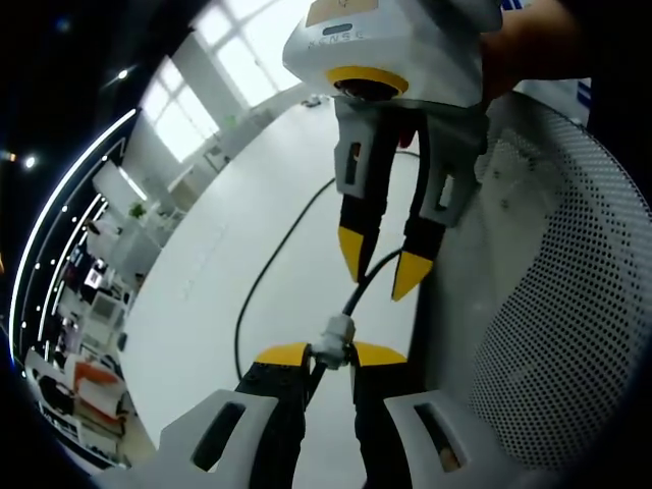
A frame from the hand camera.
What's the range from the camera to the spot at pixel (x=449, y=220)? About 9.9 centimetres.
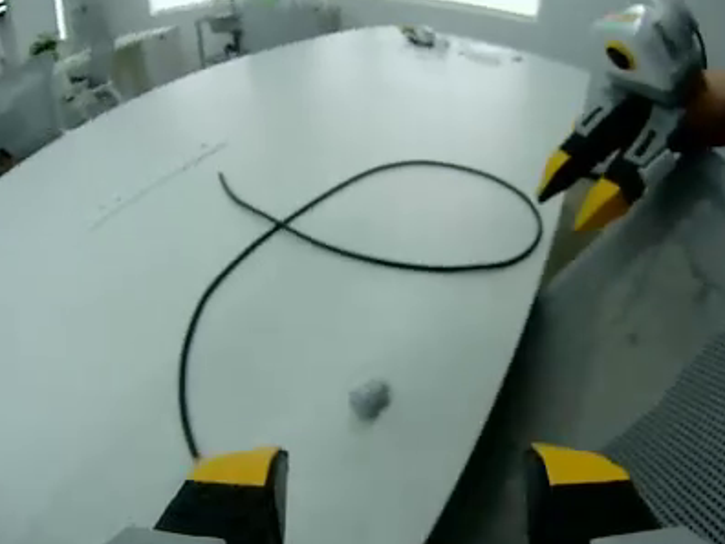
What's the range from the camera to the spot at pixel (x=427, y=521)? About 23.0 centimetres.
